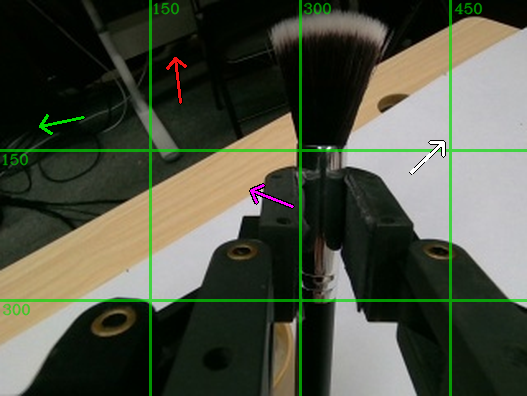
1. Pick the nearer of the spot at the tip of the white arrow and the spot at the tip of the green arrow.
the spot at the tip of the white arrow
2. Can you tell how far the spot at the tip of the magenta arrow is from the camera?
14.9 inches
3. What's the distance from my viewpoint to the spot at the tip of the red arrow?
76.2 inches
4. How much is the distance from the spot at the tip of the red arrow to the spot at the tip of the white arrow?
72.9 inches
